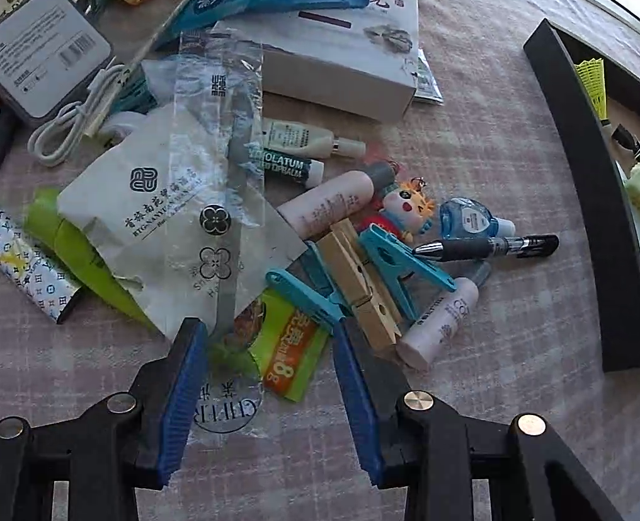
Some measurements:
Determine the additional camera distance of pixel x=470, y=376 over pixel x=118, y=321. (Unit: centimeters)
Estimated 3.9 cm.
Estimate the distance that separates pixel x=470, y=376 and pixel x=548, y=304. (Unit: centimeters)
8.4 cm
What is the true 3D distance from pixel x=118, y=321 to pixel x=286, y=383? (Unit: centimeters)
8.4 cm
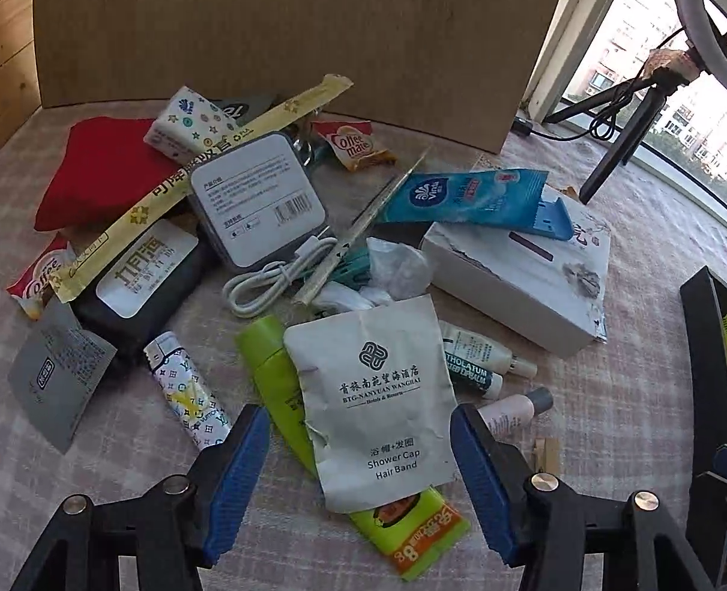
Estimate the distance that separates pixel x=390, y=53 and pixel x=343, y=158. (Unit: centimeters)
11.2 cm
What is the true 3D distance from pixel x=445, y=504 to pixel x=428, y=58? (Unit: centimeters)
32.7 cm
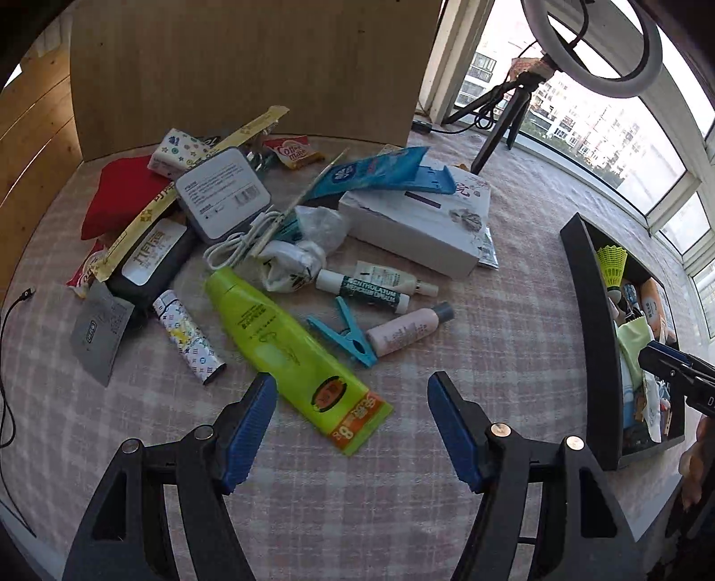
Estimate the distance that separates pixel x=290, y=192 and pixel x=274, y=381. (Unit: centimeters)
20.2 cm
What is the true 3D distance from pixel x=557, y=160 to pixel x=143, y=394? (Unit: centimeters)
76.5 cm
